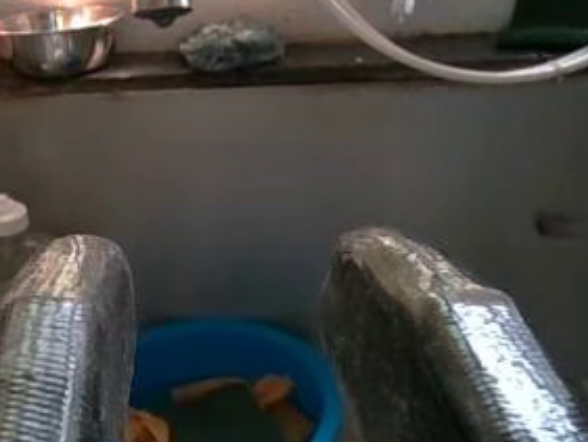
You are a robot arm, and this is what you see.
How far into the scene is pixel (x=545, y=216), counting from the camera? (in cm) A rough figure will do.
54 centimetres.
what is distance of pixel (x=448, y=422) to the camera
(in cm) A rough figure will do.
7 centimetres.
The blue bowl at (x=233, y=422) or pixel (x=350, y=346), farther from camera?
The blue bowl at (x=233, y=422).
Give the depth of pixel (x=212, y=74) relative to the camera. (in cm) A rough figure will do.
51 centimetres.
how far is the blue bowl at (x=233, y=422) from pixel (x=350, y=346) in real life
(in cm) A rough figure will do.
45 centimetres.
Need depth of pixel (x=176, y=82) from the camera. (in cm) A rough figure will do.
51 centimetres.
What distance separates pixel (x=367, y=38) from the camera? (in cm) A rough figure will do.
48 centimetres.
